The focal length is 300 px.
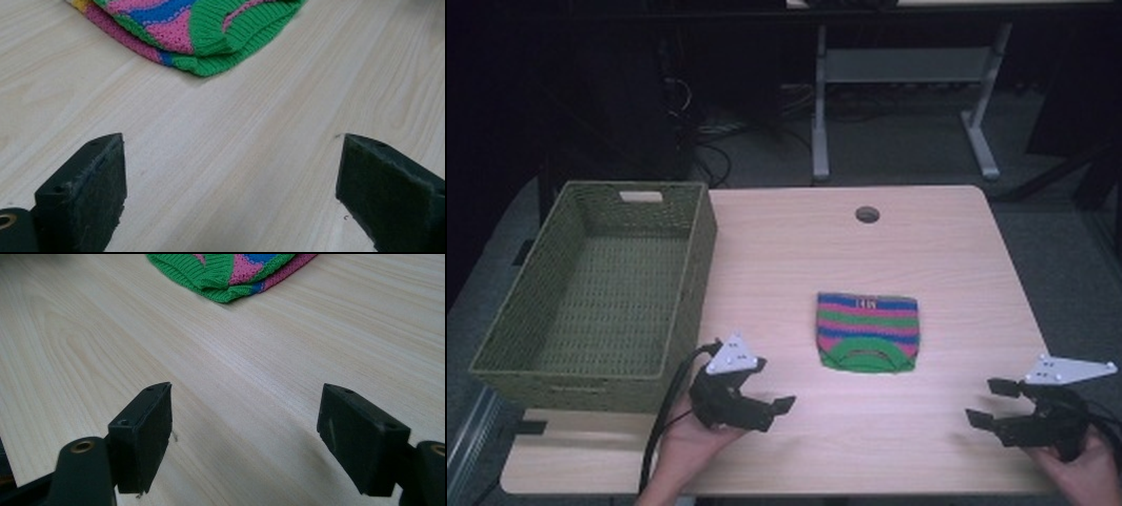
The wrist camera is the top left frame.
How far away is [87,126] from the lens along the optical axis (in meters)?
0.160

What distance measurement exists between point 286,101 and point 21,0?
198 millimetres

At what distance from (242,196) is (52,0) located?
19.4cm

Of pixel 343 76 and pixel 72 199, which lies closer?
pixel 72 199

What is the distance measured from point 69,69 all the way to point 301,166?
0.486 ft

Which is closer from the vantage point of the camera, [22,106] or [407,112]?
[22,106]

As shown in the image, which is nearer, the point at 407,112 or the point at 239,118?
the point at 239,118

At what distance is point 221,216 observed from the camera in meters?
0.145

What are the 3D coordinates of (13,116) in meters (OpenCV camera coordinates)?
(-0.112, -0.005, 0.156)

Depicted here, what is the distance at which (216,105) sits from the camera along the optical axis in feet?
0.601

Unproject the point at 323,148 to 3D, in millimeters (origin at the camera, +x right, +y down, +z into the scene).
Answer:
(58, 13, 178)

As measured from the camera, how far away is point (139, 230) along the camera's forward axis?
13.4 cm

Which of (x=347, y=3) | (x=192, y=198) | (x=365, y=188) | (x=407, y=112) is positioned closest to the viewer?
(x=365, y=188)

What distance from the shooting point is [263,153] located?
0.557ft

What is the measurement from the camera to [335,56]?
228 mm

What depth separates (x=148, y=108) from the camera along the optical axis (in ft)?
0.570

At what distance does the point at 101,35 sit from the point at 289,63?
0.425ft

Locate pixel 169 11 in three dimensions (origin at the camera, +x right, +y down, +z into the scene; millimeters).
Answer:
(-35, -75, 199)

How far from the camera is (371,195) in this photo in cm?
8.4

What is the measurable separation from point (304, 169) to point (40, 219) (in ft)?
0.442

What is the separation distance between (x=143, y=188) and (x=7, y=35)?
0.139 meters

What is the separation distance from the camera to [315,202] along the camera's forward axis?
0.158m

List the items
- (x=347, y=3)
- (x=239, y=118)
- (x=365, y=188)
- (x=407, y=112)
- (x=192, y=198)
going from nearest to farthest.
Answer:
(x=365, y=188) < (x=192, y=198) < (x=239, y=118) < (x=407, y=112) < (x=347, y=3)
